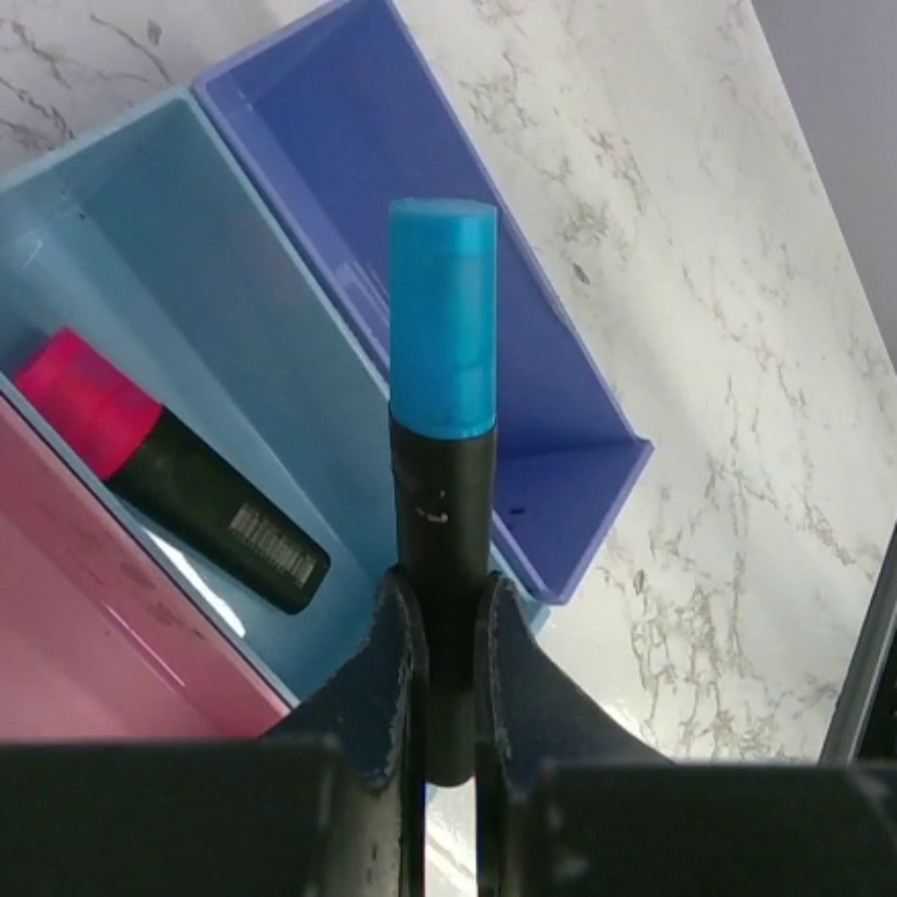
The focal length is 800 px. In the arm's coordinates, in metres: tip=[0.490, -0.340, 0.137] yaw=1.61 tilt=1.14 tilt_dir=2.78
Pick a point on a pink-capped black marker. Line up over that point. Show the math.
Pink-capped black marker: pixel (178, 481)
Where the gripper would land: (200, 591)
Offset right in the image ≈ -0.014 m
Offset up in the image ≈ 0.031 m
Image right, in the arm's axes = (cos(yaw), sin(yaw)) = (cos(1.61), sin(1.61)) = (-0.039, 0.999)
Image up, in the arm's axes = (-sin(yaw), cos(yaw)) = (-0.999, -0.039)
Move = offset right × image right + offset up × image up = -0.014 × (-0.039, 0.999) + 0.031 × (-0.999, -0.039) = (-0.030, -0.015) m
Goal = tip + move = (0.490, -0.340) + (-0.030, -0.015) = (0.460, -0.355) m
Distance to move = √((-0.030)² + (-0.015)²) = 0.034 m
Lined up before the move (within 0.02 m)? 0.034 ≥ 0.02, so no
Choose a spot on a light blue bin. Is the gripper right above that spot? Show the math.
Light blue bin: pixel (148, 248)
Where the gripper would land: (200, 591)
Offset right in the image ≈ -0.025 m
Offset up in the image ≈ 0.094 m
Image right, in the arm's axes = (cos(yaw), sin(yaw)) = (cos(1.61), sin(1.61)) = (-0.039, 0.999)
Image up, in the arm's axes = (-sin(yaw), cos(yaw)) = (-0.999, -0.039)
Move = offset right × image right + offset up × image up = -0.025 × (-0.039, 0.999) + 0.094 × (-0.999, -0.039) = (-0.093, -0.029) m
Goal = tip + move = (0.490, -0.340) + (-0.093, -0.029) = (0.397, -0.369) m
Distance to move = √((-0.093)² + (-0.029)²) = 0.097 m
Lined up (within 0.02 m)? 0.097 ≥ 0.02, so no
